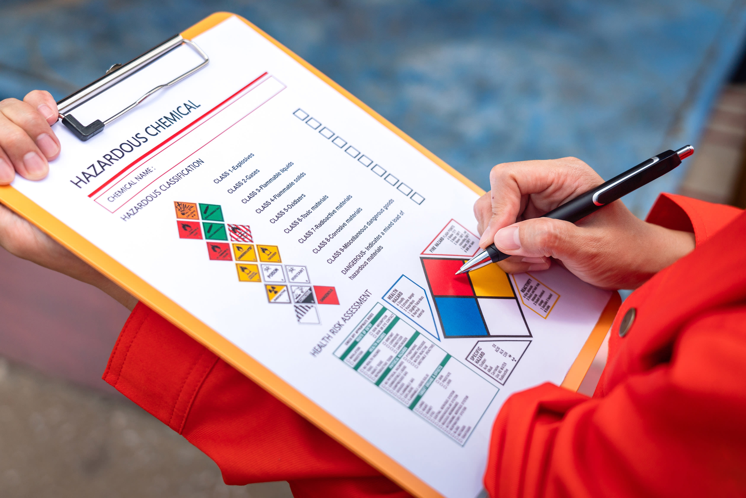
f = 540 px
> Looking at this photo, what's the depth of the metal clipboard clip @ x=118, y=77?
about 37.5 cm
